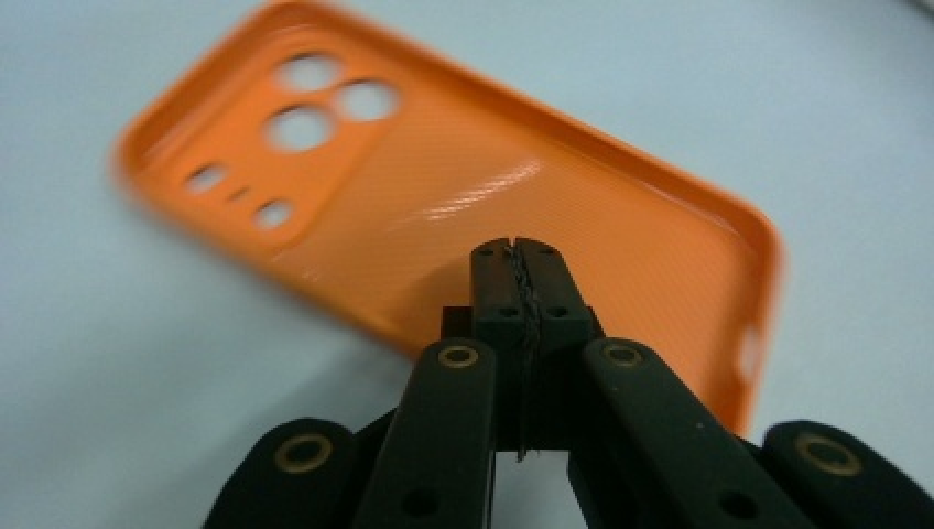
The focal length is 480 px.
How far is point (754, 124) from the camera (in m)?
0.15
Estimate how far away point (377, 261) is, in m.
0.12
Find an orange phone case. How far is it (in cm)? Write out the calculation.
Position in the image: (357, 210)
Endpoints: (175, 86), (760, 364)
Size in the image = √((760 − 175)² + (364 − 86)²) = 648 px
Real size ≈ 16.6 cm
Depth = focal length × real size ÷ size in the image = 480 × 16.6 ÷ 648 = 12.3 cm
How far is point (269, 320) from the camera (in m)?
0.11
